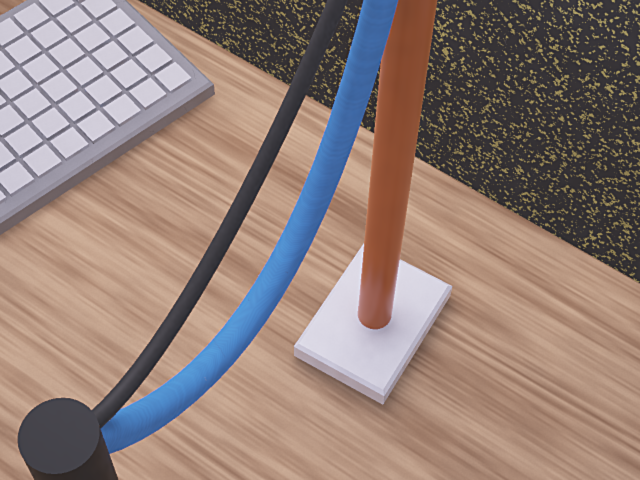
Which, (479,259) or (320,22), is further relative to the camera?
(479,259)

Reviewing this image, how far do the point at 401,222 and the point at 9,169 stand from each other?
0.842 ft

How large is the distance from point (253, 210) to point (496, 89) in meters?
0.307

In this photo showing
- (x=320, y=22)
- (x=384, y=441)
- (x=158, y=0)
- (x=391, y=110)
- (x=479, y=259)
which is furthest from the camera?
(x=158, y=0)

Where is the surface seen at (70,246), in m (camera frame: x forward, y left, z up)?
(0.690, 0.142, -0.004)

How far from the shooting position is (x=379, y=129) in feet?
1.649

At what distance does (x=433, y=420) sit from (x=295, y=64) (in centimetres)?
51.5

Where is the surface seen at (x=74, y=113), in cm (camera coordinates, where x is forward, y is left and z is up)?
(71.8, 14.5, 7.5)

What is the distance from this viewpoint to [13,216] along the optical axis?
2.254 feet

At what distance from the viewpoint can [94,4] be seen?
76.2 cm

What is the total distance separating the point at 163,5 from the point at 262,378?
1.922ft

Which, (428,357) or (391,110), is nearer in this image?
(391,110)

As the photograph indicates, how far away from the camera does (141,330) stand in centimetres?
66.3

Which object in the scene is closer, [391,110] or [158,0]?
[391,110]

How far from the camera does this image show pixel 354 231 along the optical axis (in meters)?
0.698

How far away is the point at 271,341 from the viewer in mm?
661

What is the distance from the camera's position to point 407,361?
0.647 m

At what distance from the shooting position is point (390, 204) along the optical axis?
0.544m

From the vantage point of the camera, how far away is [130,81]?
731 mm

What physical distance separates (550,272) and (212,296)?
19.1 centimetres

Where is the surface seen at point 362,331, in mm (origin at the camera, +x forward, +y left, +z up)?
(648, -23, -49)

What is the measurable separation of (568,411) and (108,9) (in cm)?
37.3

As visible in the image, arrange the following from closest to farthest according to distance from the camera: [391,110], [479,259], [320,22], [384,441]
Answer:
[320,22] < [391,110] < [384,441] < [479,259]
